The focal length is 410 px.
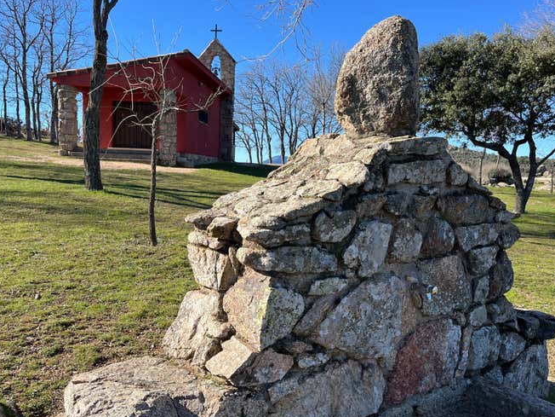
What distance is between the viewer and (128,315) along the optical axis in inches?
151

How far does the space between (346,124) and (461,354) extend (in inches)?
73.5

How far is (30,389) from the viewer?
2677mm

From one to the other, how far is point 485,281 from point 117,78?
597 inches

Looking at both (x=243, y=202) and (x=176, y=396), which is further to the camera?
(x=243, y=202)

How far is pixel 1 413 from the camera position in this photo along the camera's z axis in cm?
215

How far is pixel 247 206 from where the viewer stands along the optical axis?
96.3 inches

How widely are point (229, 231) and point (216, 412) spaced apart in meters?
0.92

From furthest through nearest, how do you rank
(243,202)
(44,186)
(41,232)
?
(44,186) → (41,232) → (243,202)

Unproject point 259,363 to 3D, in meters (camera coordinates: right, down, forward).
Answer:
(-0.09, 0.80, 2.11)

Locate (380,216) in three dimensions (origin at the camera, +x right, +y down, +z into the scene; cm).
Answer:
(64, 5, 252)

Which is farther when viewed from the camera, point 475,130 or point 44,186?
point 475,130

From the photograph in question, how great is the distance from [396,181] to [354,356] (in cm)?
110

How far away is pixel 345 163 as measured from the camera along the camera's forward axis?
2.64 meters

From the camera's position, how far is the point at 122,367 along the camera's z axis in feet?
7.68

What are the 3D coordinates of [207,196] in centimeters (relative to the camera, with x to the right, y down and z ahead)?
(-177, -30, 1030)

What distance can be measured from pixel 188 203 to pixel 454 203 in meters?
7.20

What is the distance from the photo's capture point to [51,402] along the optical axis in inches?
102

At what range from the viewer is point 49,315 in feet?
12.1

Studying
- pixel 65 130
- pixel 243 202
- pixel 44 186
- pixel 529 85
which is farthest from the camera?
pixel 65 130

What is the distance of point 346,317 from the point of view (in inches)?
91.7

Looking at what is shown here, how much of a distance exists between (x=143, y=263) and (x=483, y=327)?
12.9 ft

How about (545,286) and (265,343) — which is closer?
(265,343)
